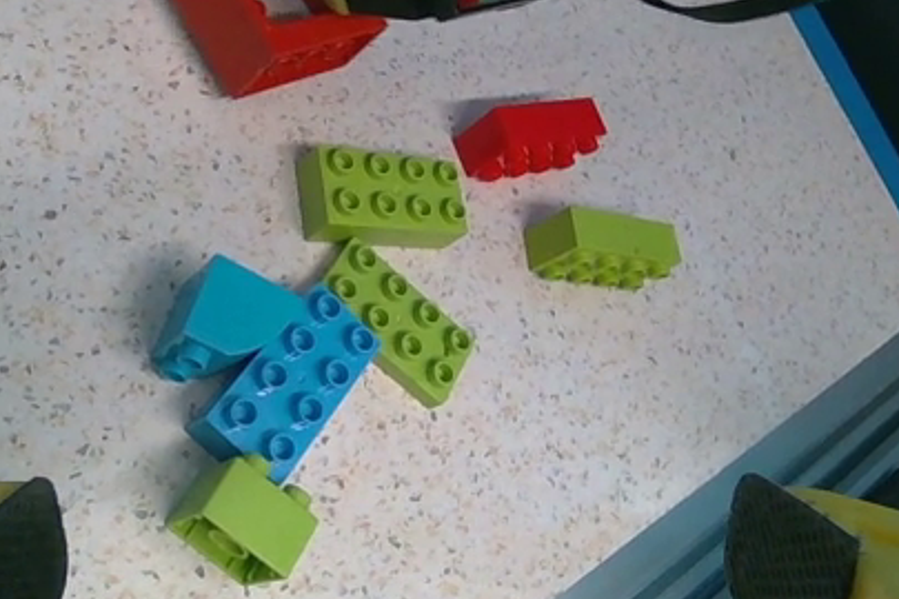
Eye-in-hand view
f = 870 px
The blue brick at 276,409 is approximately 0.030 metres in width.
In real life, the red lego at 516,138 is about 0.068 metres long.
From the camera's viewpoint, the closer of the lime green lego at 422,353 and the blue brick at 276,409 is the blue brick.
